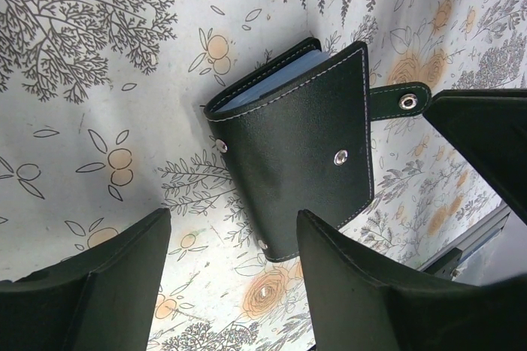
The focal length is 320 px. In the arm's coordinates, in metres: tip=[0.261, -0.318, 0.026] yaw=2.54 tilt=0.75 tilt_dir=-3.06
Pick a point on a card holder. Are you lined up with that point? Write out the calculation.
Card holder: pixel (293, 136)
Spot straight below the gripper: (211, 197)
Gap right in the image ≈ 0.027 m
Gap up in the image ≈ 0.034 m
Image right, in the arm's axes = (cos(yaw), sin(yaw)) = (cos(2.54), sin(2.54)) = (-0.824, 0.566)
Image up, in the arm's axes = (-sin(yaw), cos(yaw)) = (-0.566, -0.824)
Move = gap right × image right + gap up × image up = 0.027 × (-0.824, 0.566) + 0.034 × (-0.566, -0.824) = (-0.041, -0.013) m
Goal = tip + move = (0.261, -0.318) + (-0.041, -0.013) = (0.220, -0.331) m
Distance to move = √((-0.041)² + (-0.013)²) = 0.043 m
Lined up (within 0.02 m)? 0.043 ≥ 0.02, so no
